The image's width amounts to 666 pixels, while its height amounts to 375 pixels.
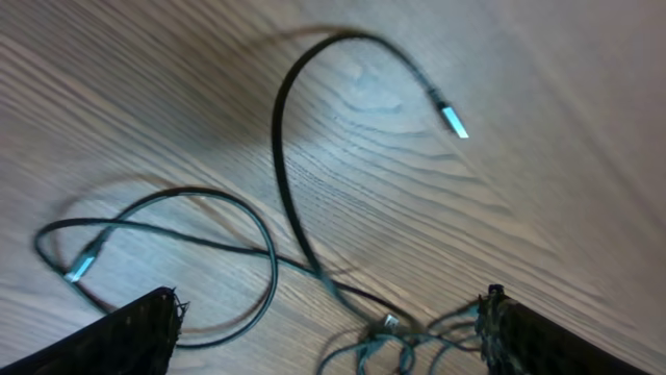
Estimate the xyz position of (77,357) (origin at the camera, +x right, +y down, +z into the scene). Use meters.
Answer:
(-0.047, 0.031, 0.061)

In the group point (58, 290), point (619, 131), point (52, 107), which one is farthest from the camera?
point (619, 131)

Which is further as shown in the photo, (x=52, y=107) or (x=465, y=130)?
(x=465, y=130)

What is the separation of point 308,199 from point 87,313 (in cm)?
20.2

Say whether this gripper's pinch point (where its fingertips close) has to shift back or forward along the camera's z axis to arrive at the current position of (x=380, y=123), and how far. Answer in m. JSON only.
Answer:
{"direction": "forward", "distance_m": 0.155}

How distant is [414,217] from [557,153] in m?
0.133

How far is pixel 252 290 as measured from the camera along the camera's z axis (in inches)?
11.30

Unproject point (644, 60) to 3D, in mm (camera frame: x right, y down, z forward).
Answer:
(246, -101, 266)

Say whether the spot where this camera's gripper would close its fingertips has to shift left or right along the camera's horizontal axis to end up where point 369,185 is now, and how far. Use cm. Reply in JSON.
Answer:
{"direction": "right", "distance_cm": 2.9}

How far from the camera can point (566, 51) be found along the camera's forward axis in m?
0.253

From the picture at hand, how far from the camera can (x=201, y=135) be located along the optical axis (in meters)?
0.233

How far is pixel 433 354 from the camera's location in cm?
35.2

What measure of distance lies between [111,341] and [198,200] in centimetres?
19.1

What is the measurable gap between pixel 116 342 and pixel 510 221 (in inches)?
12.21

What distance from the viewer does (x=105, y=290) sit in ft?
0.871

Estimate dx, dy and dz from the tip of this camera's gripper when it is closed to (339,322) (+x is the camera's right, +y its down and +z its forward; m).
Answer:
(0.006, 0.092, 0.220)

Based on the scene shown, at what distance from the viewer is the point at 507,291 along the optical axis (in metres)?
0.335

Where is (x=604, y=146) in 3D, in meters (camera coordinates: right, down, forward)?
(0.234, -0.036, 0.290)

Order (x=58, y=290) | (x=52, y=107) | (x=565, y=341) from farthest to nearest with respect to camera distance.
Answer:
(x=58, y=290), (x=52, y=107), (x=565, y=341)

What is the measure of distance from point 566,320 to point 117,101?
1.532 feet

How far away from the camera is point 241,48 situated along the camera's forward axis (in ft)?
0.714

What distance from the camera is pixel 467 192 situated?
0.285 meters

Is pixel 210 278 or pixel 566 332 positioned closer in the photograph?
pixel 566 332

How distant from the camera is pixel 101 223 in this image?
245mm

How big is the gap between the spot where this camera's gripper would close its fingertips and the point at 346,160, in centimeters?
17.1

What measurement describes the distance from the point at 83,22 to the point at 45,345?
0.840 feet

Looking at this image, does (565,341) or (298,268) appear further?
(298,268)
